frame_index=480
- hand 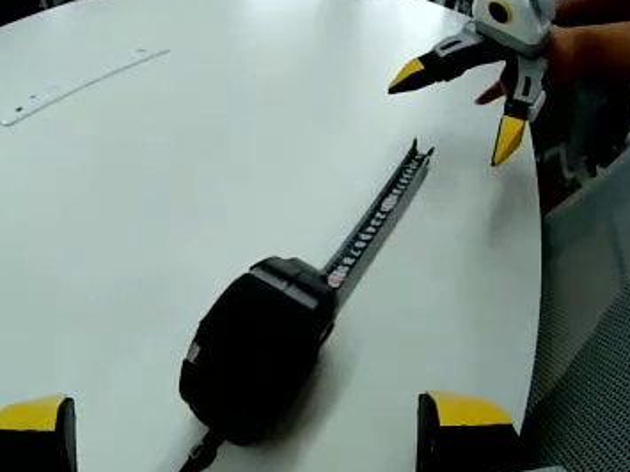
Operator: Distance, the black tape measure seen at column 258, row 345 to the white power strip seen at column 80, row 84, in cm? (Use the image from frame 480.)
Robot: 46.4 cm
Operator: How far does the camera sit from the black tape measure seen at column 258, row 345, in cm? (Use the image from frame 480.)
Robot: 13.9 cm
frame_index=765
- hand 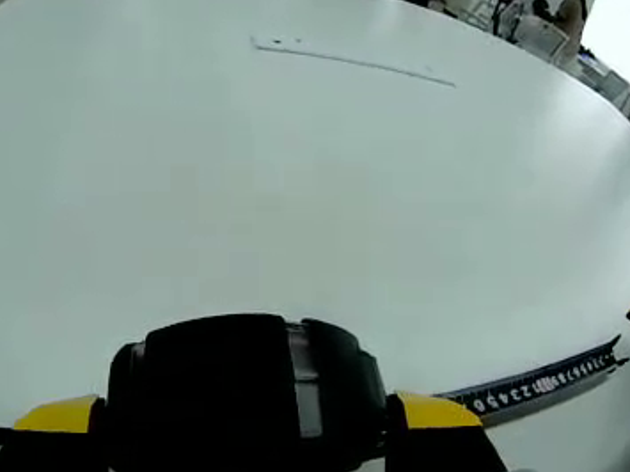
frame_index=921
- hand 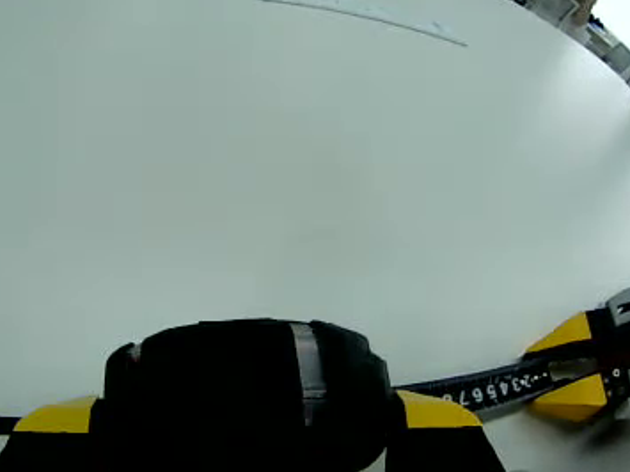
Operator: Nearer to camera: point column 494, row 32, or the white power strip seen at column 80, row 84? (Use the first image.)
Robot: point column 494, row 32
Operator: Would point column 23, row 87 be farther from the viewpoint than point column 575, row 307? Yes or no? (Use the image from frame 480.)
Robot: yes
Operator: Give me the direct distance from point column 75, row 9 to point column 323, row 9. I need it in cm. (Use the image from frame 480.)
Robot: 66.8 cm
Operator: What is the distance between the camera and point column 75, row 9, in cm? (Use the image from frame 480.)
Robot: 69.4 cm
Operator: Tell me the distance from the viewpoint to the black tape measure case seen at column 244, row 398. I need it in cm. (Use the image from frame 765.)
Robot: 7.5 cm
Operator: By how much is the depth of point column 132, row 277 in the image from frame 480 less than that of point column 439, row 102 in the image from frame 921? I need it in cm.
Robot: 10.0 cm
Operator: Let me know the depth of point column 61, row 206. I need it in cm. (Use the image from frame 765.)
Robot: 18.6 cm
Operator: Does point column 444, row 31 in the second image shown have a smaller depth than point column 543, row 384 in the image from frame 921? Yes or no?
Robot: no
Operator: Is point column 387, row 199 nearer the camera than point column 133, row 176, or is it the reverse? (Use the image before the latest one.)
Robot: point column 133, row 176
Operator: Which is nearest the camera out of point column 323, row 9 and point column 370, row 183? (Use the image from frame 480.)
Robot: point column 370, row 183
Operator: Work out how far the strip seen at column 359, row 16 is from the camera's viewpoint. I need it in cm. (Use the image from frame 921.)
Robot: 39.6 cm
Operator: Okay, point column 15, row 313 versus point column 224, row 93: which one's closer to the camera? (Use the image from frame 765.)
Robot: point column 15, row 313
